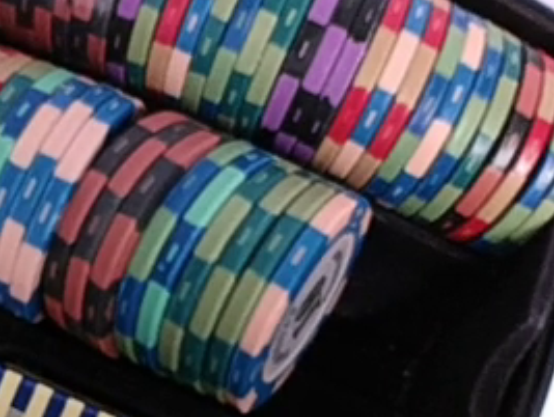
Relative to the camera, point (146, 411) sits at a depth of 10.6 centimeters.
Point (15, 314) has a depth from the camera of 10.6 centimeters.
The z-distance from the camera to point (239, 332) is 9.5 centimeters.
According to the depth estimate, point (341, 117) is 11.1 centimeters from the camera.
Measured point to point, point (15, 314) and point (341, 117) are 6.0 centimeters apart.
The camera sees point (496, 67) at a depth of 11.0 centimeters.
